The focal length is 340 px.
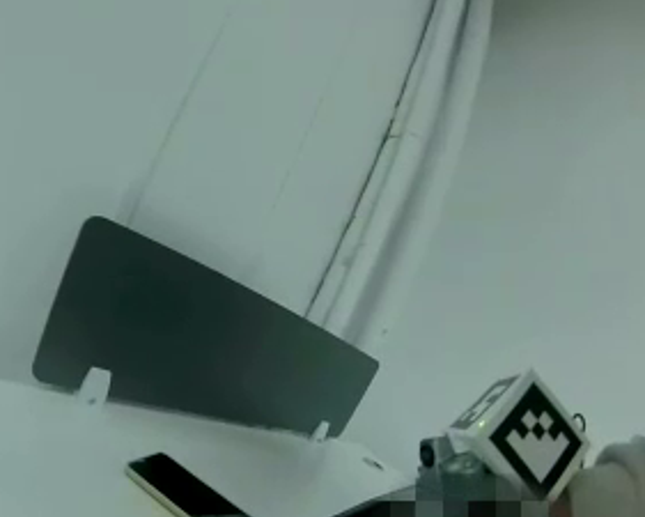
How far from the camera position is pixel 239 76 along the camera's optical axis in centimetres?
65.2

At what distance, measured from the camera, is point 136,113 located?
1.666 feet

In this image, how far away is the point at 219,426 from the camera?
1.835 ft

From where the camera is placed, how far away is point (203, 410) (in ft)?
1.748

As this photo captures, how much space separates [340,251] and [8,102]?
75.2 cm

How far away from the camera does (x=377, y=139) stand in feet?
3.285

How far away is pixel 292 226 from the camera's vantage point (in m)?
0.798

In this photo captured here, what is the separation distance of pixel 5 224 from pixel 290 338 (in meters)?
0.527

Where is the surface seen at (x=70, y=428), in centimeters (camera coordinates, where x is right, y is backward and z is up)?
(-30.0, -30.6, -19.5)

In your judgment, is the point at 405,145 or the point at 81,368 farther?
the point at 405,145

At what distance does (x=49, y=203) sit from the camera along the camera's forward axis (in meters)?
0.411

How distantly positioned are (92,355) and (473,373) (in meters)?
0.997

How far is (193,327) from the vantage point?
49.7 centimetres

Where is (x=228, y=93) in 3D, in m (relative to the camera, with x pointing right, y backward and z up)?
(-0.149, -0.636, 0.308)

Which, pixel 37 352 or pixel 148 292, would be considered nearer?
pixel 37 352

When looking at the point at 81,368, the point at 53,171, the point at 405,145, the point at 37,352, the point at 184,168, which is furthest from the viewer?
the point at 405,145

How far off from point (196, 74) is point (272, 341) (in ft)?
1.605
